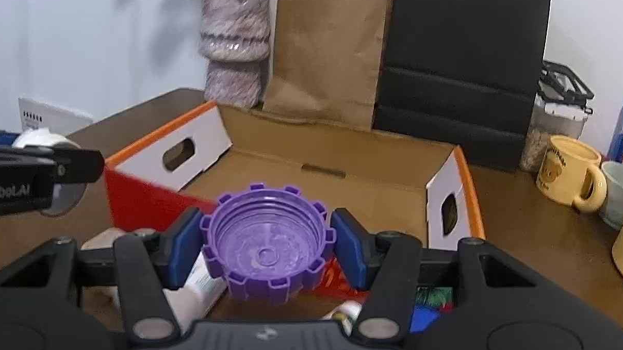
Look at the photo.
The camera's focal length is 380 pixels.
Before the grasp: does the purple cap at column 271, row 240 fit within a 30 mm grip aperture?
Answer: No.
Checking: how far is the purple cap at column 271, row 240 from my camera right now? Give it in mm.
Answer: 145
